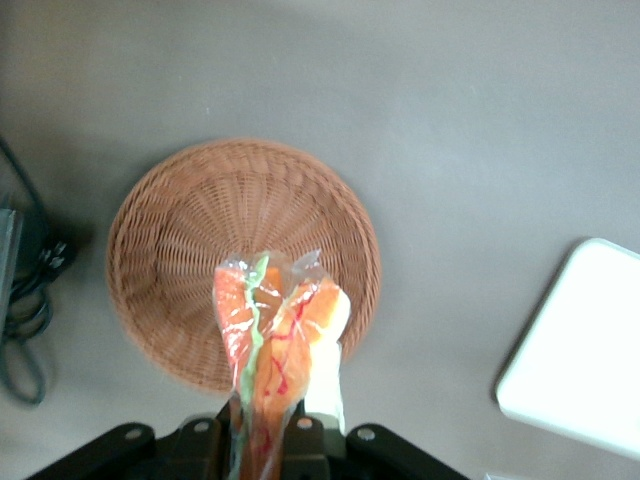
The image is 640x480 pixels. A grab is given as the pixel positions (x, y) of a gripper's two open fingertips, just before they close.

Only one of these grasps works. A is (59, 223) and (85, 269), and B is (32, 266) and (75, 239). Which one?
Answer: B

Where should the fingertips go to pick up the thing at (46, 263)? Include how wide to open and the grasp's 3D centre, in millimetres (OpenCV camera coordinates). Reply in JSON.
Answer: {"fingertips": [[38, 232], [67, 276]], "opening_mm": 56, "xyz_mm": [-298, 11, 426]}

